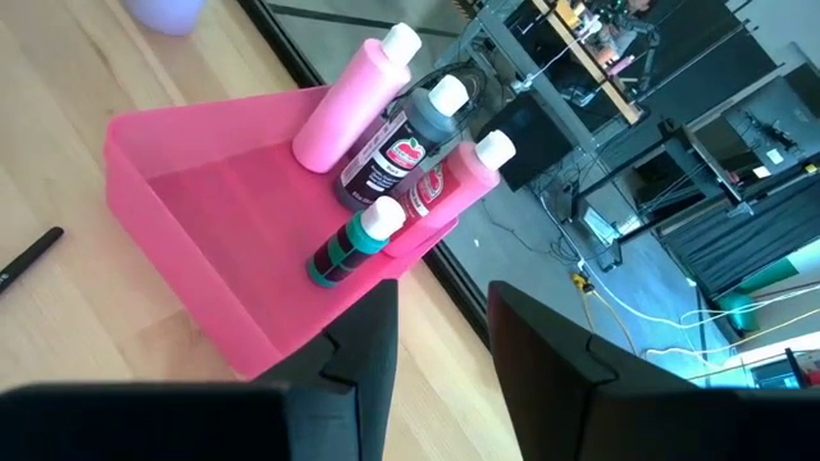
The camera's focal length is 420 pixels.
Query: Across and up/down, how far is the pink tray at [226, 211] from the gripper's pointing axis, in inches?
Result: To center the pink tray at [226, 211] on the tool axis, the gripper moves 6.3 inches left and 2.0 inches down.
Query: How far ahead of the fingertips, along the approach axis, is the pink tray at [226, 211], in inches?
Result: Approximately 8.8 inches.
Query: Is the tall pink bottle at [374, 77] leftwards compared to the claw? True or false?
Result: true
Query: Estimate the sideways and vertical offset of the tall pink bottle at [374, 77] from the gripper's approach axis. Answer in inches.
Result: Move the gripper 1.5 inches left and 2.0 inches up.
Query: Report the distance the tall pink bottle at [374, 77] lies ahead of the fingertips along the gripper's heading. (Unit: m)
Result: Still 0.273 meters.
